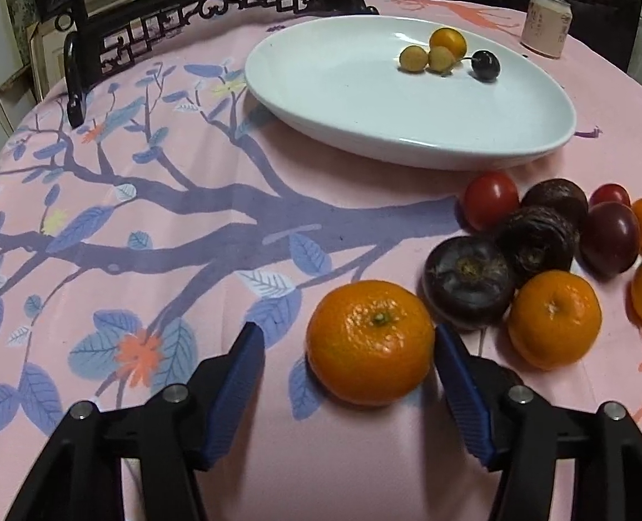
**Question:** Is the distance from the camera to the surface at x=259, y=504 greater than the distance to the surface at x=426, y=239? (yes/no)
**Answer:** no

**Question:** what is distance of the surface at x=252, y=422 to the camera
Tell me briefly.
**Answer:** Roughly 11.8 centimetres.

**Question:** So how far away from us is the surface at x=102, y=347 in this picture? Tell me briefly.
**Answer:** Roughly 13.5 centimetres from the viewpoint.

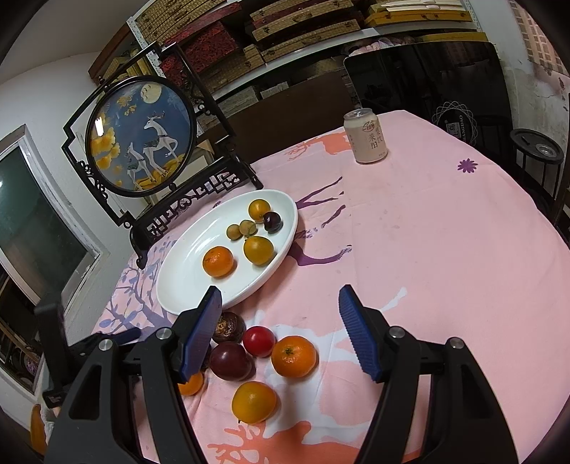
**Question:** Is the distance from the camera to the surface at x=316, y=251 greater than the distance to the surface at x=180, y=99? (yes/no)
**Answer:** no

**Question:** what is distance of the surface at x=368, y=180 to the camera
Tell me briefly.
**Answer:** Roughly 32.5 centimetres.

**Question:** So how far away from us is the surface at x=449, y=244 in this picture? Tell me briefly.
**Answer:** Roughly 17.7 centimetres from the viewpoint.

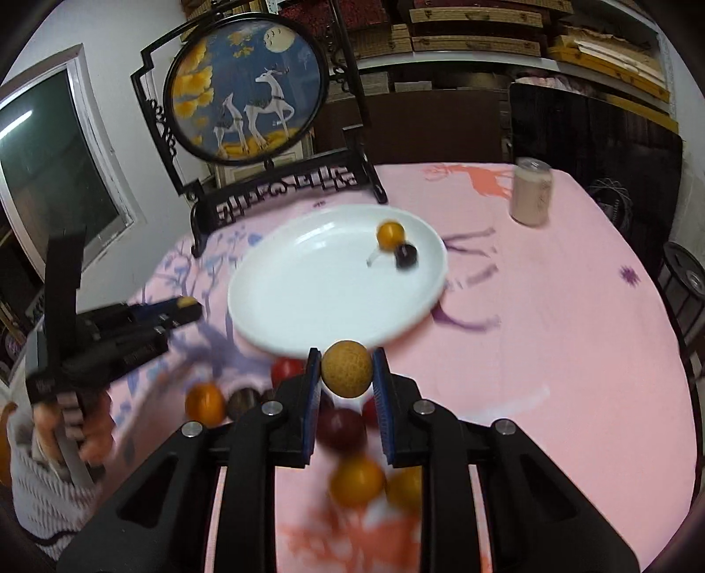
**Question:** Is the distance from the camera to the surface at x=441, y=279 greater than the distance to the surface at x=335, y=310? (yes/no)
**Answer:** no

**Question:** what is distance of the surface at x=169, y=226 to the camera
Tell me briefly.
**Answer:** Roughly 118.4 centimetres.

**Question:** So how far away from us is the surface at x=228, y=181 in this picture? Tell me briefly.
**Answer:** Roughly 133.7 centimetres from the viewpoint.

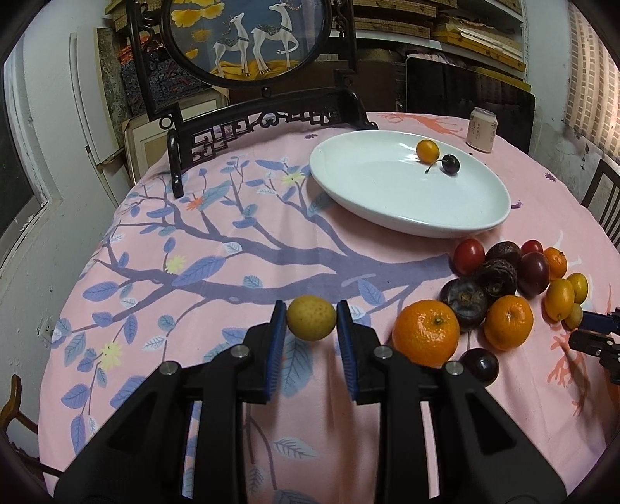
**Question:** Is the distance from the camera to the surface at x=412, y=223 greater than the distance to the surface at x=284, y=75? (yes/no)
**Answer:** no

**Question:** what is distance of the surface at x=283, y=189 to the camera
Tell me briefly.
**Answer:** Roughly 28.9 centimetres.

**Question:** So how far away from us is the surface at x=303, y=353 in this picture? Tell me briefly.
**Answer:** Roughly 14.6 centimetres from the viewpoint.

